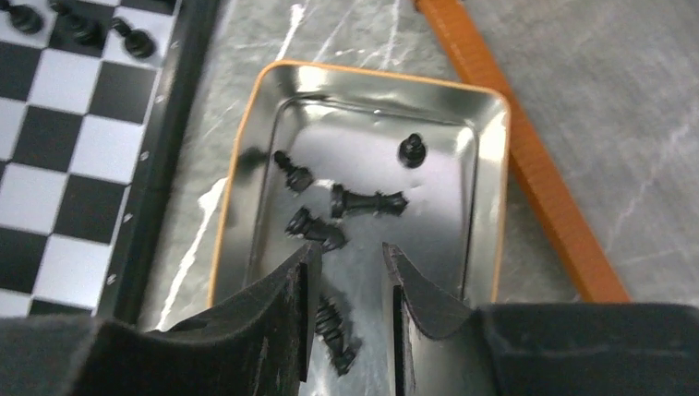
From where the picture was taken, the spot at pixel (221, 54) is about 23.9 cm away.
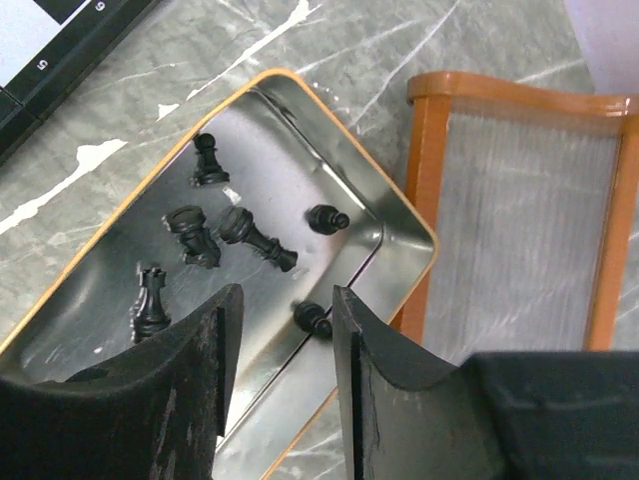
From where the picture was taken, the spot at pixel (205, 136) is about 19.6 cm away.
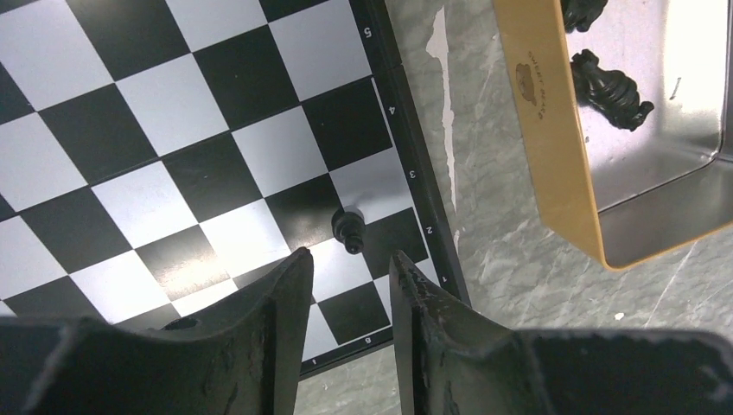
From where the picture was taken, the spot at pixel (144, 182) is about 15.8 cm away.
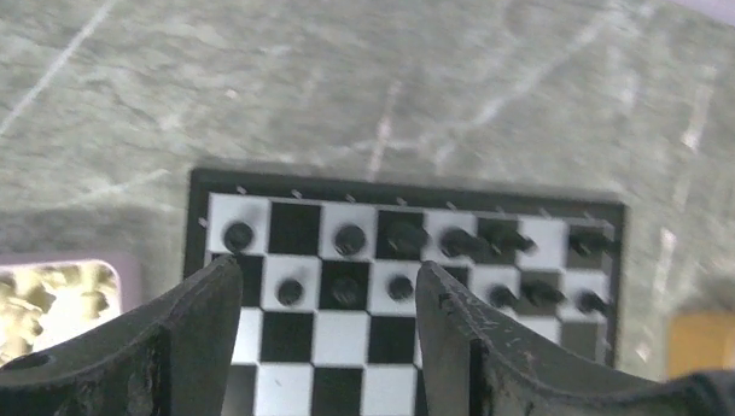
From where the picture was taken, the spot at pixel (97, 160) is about 29.6 cm away.
